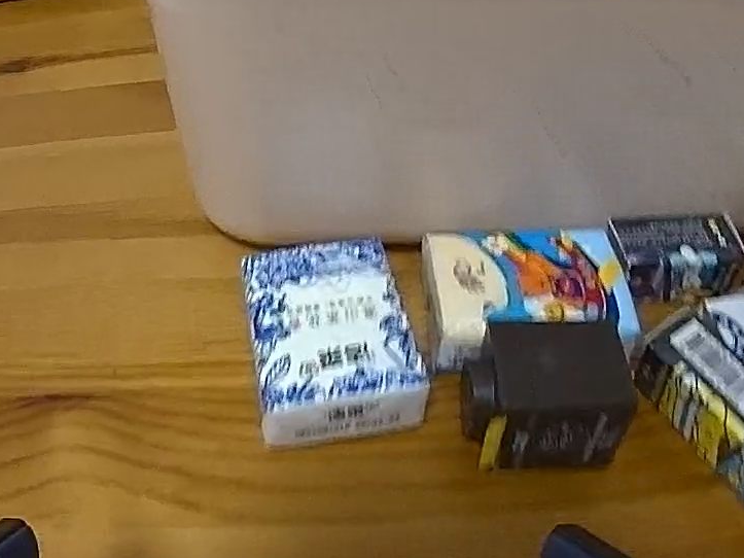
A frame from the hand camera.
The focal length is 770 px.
- the blue-white tissue pack located at <340, 362> width: 46mm
- the beige tub located at <414, 28> ↔ the blue-white tissue pack located at <340, 362> distance: 96mm
